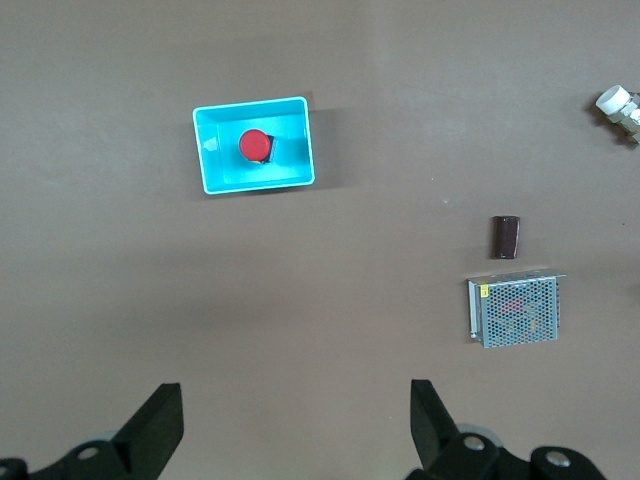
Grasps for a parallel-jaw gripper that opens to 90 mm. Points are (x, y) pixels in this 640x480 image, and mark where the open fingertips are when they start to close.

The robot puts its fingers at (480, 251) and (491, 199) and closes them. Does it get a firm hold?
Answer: No

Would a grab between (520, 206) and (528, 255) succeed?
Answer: No

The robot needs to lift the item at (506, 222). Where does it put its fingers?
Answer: [[490, 236], [520, 237]]

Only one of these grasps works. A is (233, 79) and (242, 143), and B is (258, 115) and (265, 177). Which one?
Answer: B

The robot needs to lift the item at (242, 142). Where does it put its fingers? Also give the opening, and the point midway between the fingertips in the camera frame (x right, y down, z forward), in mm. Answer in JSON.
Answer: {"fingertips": [[251, 168], [266, 124]], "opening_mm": 61, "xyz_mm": [-85, -128, 511]}

